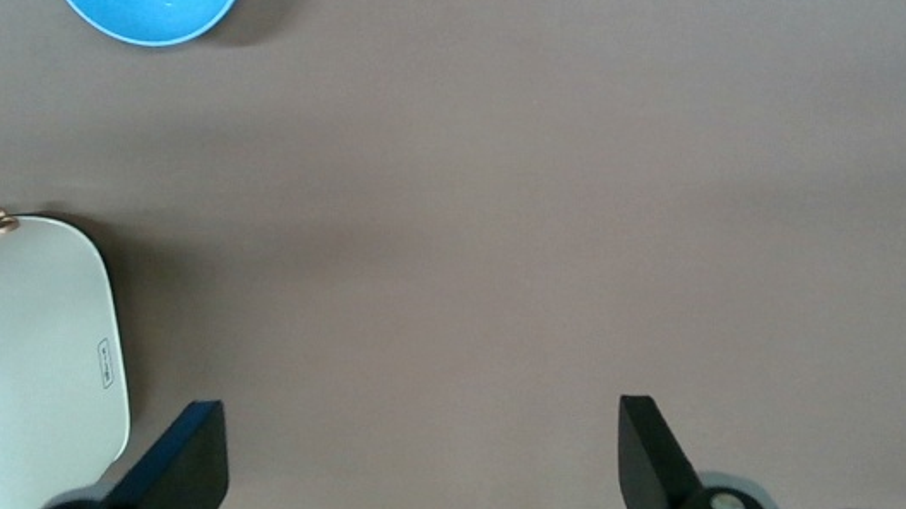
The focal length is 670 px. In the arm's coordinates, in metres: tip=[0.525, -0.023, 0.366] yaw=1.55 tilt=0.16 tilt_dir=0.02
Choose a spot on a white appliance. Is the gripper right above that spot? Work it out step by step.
White appliance: at (19, 359)
Where the gripper would land: (450, 120)
Error right in the image: about -0.286 m
Error up in the image: about -0.130 m
Image right, in the arm's axes = (cos(yaw), sin(yaw)) = (cos(1.55), sin(1.55)) = (0.021, 1.000)
Image up, in the arm's axes = (-sin(yaw), cos(yaw)) = (-1.000, 0.021)
Move = error right * image right + error up * image up = -0.286 * (0.021, 1.000) + (-0.130) * (-1.000, 0.021) = (0.124, -0.289) m
Goal = tip + move = (0.525, -0.023) + (0.124, -0.289) = (0.649, -0.312) m
Length of the move = sqrt(0.124^2 + (-0.289)^2) = 0.314 m
Lined up (within 0.02 m)? 0.314 >= 0.02, so no
